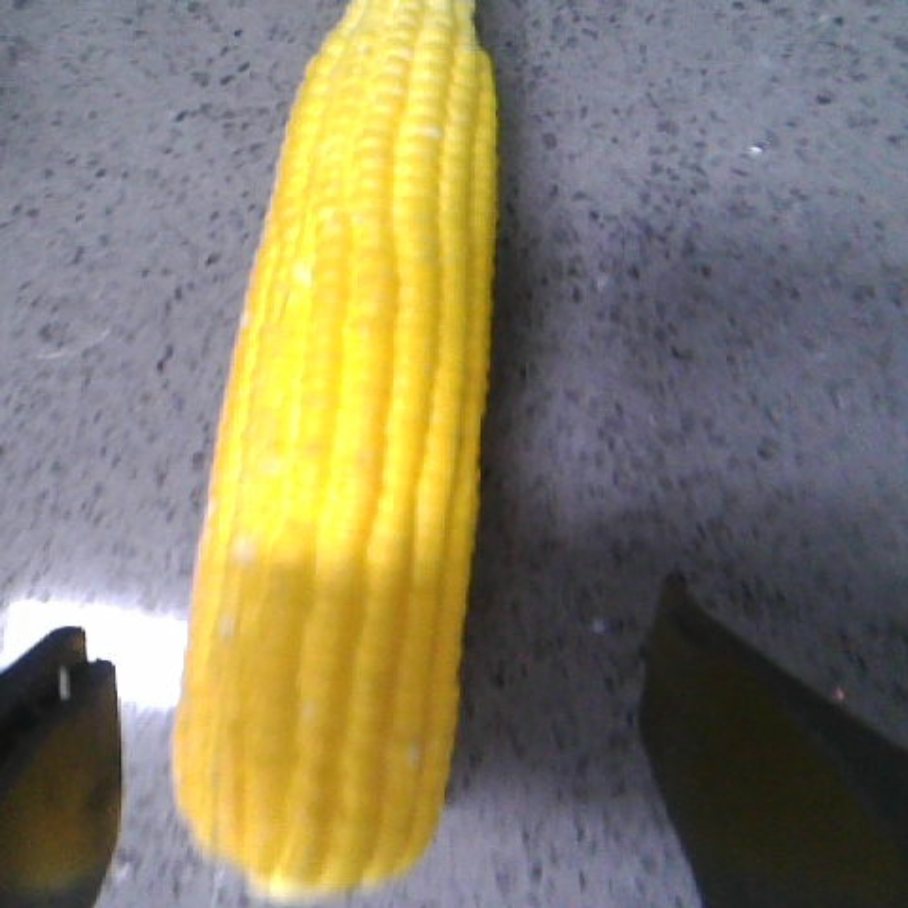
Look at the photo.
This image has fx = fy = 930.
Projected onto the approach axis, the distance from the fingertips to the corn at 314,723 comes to 0.031 meters.
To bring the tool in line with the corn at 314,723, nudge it left.
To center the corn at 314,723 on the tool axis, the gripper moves 0.010 meters to the left and 0.029 meters down.
